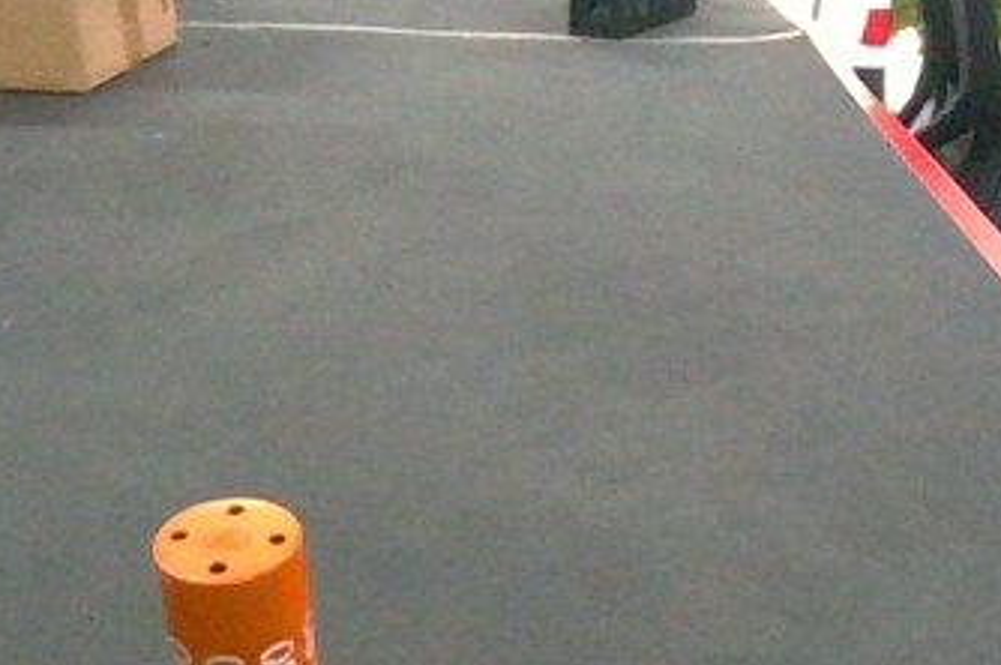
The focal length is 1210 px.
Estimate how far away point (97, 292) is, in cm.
74.3
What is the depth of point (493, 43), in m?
1.41
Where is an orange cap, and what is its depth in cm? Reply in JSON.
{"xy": [235, 636], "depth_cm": 36.0}
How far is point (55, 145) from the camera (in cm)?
100.8
